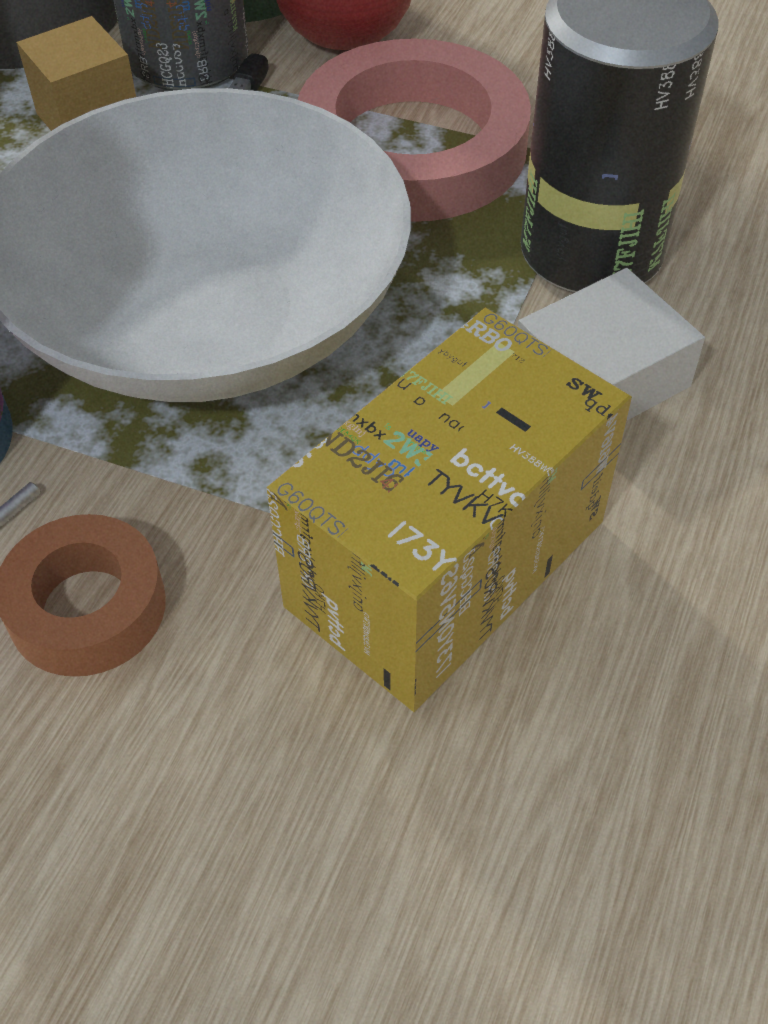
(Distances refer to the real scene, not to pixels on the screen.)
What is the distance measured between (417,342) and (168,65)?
22.1cm

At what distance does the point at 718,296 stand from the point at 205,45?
28.8 centimetres

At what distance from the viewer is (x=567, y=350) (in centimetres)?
48.0

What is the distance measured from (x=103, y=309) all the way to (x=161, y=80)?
16.6 cm

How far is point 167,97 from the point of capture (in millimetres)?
544

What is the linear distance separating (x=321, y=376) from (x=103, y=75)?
0.203 m

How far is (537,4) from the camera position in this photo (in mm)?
681

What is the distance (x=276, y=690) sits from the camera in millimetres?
424

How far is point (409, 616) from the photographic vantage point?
0.370 metres

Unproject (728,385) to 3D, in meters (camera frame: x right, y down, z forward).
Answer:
(0.146, -0.053, 0.508)

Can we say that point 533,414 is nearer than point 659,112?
Yes

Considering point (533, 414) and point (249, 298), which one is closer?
point (533, 414)

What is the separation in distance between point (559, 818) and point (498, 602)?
76 millimetres

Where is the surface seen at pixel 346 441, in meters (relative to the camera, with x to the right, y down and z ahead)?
(-0.012, -0.023, 0.395)

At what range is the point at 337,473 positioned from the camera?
1.271 ft

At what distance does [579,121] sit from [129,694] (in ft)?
0.907

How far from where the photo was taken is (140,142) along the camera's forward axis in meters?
0.550

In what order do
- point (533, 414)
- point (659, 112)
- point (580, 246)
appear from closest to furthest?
point (533, 414), point (659, 112), point (580, 246)

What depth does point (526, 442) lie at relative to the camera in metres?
0.394

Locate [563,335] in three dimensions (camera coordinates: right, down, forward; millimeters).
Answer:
(72, -71, 484)

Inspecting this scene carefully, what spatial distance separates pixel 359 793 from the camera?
401mm

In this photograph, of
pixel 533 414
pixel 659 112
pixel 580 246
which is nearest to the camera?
pixel 533 414
